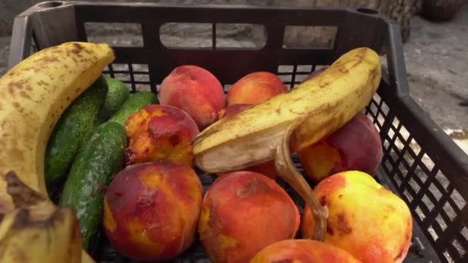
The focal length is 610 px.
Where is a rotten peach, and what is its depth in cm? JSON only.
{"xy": [344, 151], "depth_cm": 49.0}
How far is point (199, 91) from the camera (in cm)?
55.5
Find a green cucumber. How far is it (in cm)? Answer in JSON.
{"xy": [94, 177], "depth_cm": 47.2}
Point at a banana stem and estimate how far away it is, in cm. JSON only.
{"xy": [299, 181], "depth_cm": 39.5}
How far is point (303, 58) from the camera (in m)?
0.62
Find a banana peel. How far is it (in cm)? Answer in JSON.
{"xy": [292, 124], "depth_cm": 42.2}
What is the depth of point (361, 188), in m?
0.44
